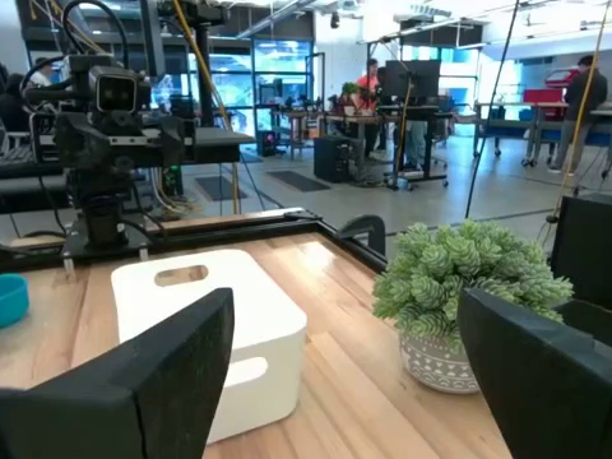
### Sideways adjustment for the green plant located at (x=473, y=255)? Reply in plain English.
I need to move sideways to line up with the green plant located at (x=473, y=255), and the move is 4.6 inches to the right.

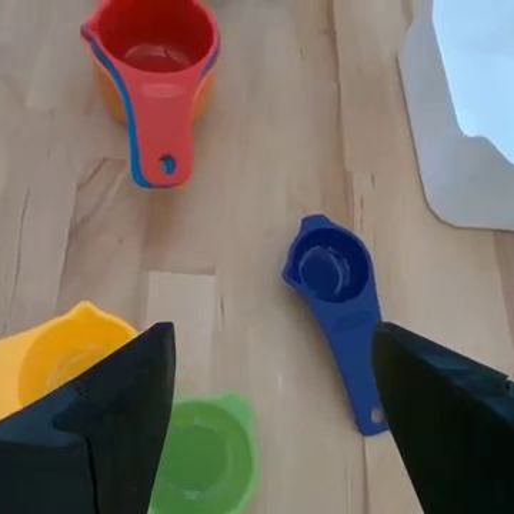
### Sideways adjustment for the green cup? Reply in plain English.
I need to move sideways to line up with the green cup, and the move is 1.0 inches to the left.

